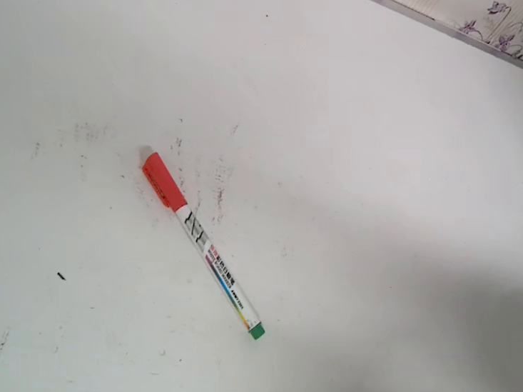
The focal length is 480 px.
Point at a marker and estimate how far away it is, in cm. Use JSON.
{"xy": [155, 168], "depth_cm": 34.1}
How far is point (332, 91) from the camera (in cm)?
45.2
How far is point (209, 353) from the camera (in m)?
0.319
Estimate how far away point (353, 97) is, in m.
0.461
